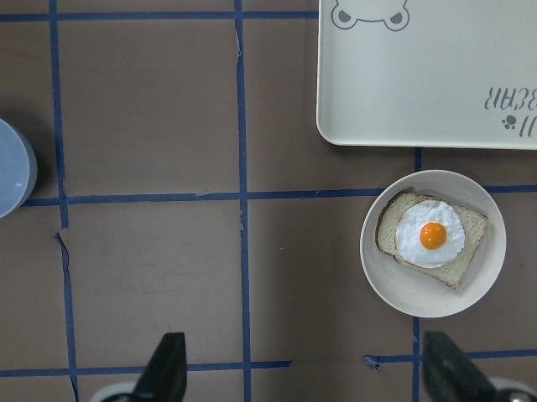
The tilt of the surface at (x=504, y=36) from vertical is 90 deg.
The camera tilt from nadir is 4 deg.
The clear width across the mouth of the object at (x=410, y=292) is 19 cm.
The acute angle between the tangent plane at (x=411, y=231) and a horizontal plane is 11 deg.
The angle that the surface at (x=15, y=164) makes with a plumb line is 75 deg.
